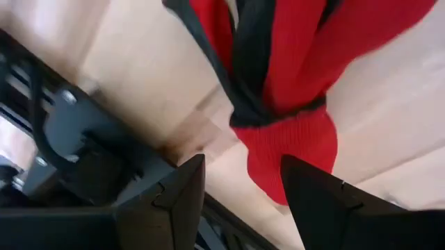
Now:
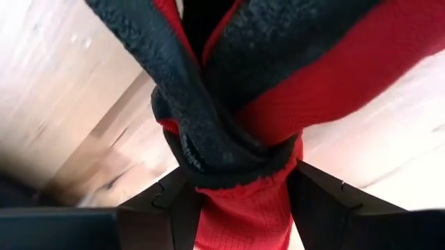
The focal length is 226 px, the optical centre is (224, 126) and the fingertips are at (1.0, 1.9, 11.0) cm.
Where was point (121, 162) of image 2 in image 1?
[212, 130]
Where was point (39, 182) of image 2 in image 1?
[157, 142]
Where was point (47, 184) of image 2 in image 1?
[161, 144]
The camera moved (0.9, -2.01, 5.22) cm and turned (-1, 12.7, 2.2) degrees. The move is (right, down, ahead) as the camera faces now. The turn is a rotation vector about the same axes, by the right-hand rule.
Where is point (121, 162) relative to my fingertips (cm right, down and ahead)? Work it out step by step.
Same point in image 1: (212, 130)
Lens distortion: small
Without the rotation = (212, 130) rotated by (1, -12.7, -2.2) degrees = (160, 128)
Shift in x = 160 - 121 = 39 px
Pixels from centre = 160 - 224 = -64 px
Depth = (focal length * move right - pixels from centre * move ahead) / shift = (226 * 0.9 - (-64) * 5.22) / 39 = (203.4 - (-334.08)) / 39 = 537.48 / 39 = 13.8 cm
Right of the camera = (x - centre x) * depth / focal length = (121 - 224) * 13.8 / 226 = -6.3 cm
Down from the camera = (y - centre y) * depth / focal length = (162 - 126) * 13.8 / 226 = 2.2 cm
From the fingertips = (right, down, depth) - fingertips = (-6.3, 2.2, 13.8) - (1.0, 1.9, 11.0) = (-7.3, 0.3, 2.8) cm
Between the fingers? no
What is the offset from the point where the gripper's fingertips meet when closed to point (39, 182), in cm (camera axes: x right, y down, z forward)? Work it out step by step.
Same point in image 1: (157, 142)
Lens distortion: small
Without the rotation = (157, 142) rotated by (1, -12.7, -2.2) degrees = (98, 143)
Shift in x = 98 - 39 = 59 px
Pixels from centre = 98 - 224 = -126 px
Depth = (focal length * move right - pixels from centre * move ahead) / shift = (226 * 0.9 - (-126) * 5.22) / 59 = (203.4 - (-657.72)) / 59 = 861.12 / 59 = 14.6 cm
Right of the camera = (x - centre x) * depth / focal length = (39 - 224) * 14.6 / 226 = -12.0 cm
Down from the camera = (y - centre y) * depth / focal length = (182 - 126) * 14.6 / 226 = 3.6 cm
From the fingertips = (right, down, depth) - fingertips = (-12.0, 3.6, 14.6) - (1.0, 1.9, 11.0) = (-13.0, 1.7, 3.6) cm
Between the fingers? no
